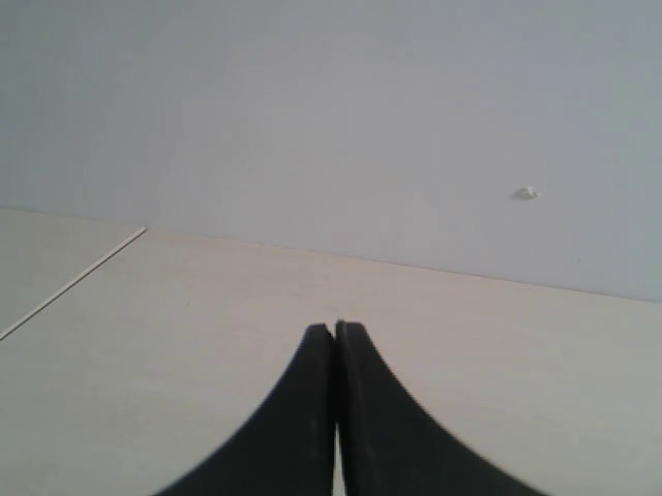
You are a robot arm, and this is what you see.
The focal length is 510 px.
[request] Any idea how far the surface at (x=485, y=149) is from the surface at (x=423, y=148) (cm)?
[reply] Around 7.4 cm.
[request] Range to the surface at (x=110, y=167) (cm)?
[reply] The surface at (x=110, y=167) sits about 71.3 cm away.
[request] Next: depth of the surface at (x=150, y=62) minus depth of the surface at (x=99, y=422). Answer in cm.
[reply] by 22.5 cm
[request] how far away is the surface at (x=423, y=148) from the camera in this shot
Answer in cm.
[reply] It's roughly 62.9 cm from the lens.
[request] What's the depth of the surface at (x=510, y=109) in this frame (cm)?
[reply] Estimated at 59.1 cm.
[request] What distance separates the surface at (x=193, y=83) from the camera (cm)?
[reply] The surface at (x=193, y=83) sits about 63.6 cm away.
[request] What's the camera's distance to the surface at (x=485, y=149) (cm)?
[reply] Depth: 61.8 cm.
